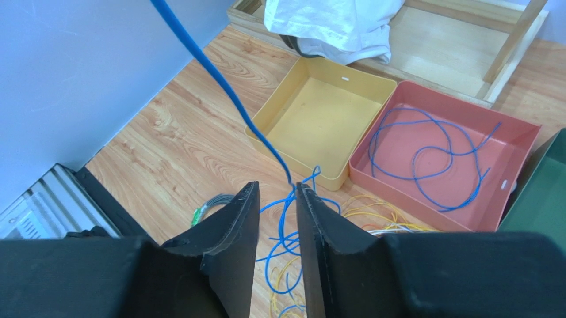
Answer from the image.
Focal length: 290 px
Prompt: What is the current distance between the fingertips and the yellow tray at 313,119?
Response: around 40 centimetres

Prompt: Left/right offset of the green tray at 537,200 with respect to the end effector?
Response: 37 centimetres right

Prompt: How far forward of the tool tip is the green tray at 537,200, along the tool axis?
Response: around 13 centimetres

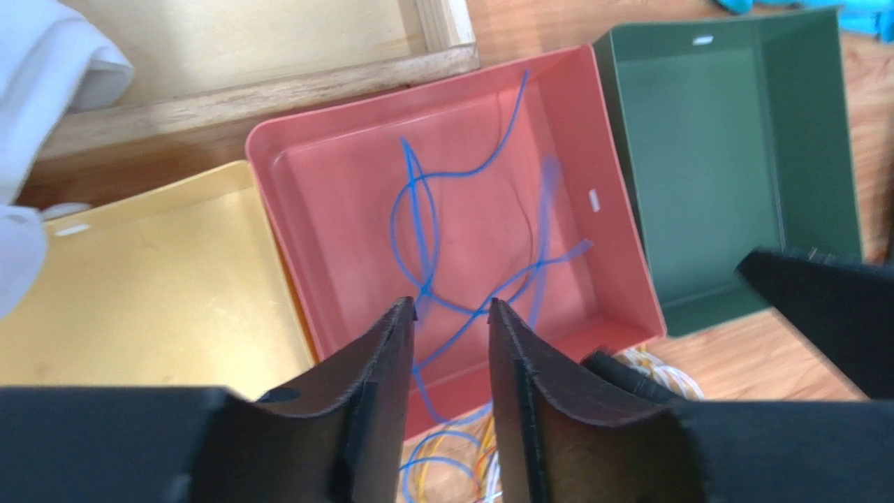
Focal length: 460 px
Prompt: What is the current distance between the fingertips and the dark green tray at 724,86?
Response: around 34 centimetres

Prompt: Left/right offset of the white cloth at 66,70 with respect to the end effector?
Response: 18 centimetres left

Prompt: How far forward of the tool tip is the white cloth at 66,70, along the tool axis?
Response: around 11 centimetres

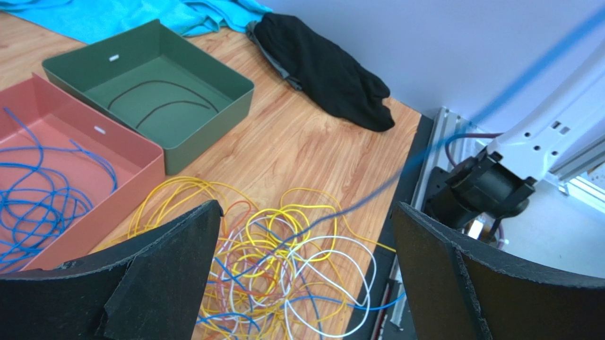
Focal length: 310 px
Prompt: What is the current distance between the fingertips and the red plastic tray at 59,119?
Response: around 41 centimetres

